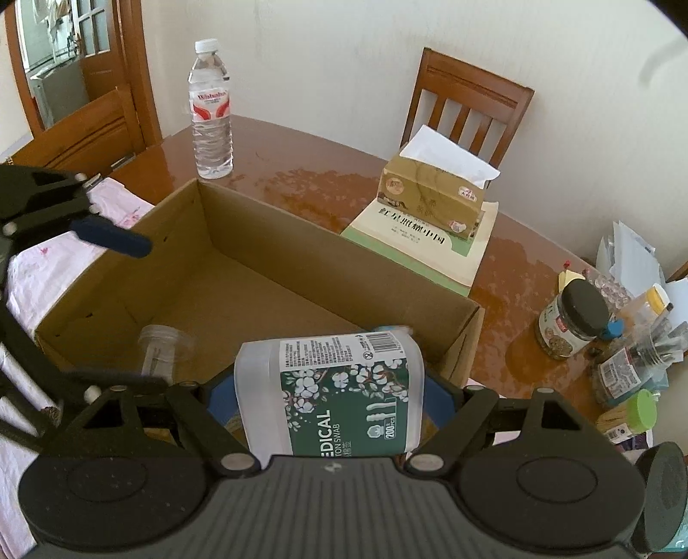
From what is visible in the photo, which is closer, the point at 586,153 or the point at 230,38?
the point at 586,153

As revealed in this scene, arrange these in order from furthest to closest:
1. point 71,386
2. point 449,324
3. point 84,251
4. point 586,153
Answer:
point 586,153 > point 84,251 > point 449,324 > point 71,386

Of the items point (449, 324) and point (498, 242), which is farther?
point (498, 242)

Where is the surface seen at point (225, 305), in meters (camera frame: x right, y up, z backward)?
(-0.113, -0.010, -0.327)

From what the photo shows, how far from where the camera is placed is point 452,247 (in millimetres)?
380

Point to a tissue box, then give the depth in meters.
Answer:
(434, 189), 0.361 meters

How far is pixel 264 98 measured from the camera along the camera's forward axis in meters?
1.298

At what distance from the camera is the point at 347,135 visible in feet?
4.084

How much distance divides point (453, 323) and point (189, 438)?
224mm

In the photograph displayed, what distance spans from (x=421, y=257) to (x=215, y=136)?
1.096ft

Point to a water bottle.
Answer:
(212,116)

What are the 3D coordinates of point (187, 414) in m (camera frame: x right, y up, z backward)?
(-0.038, -0.031, -0.074)

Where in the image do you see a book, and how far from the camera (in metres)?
(430, 245), 0.379 metres

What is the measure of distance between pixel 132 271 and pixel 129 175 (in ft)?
1.104

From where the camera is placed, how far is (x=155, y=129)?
1737mm

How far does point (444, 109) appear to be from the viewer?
926mm

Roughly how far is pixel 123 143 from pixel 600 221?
4.842ft

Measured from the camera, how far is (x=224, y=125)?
1.307ft

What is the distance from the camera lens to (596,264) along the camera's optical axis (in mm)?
869

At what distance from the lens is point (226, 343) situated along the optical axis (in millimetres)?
302

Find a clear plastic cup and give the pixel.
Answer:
(161, 348)
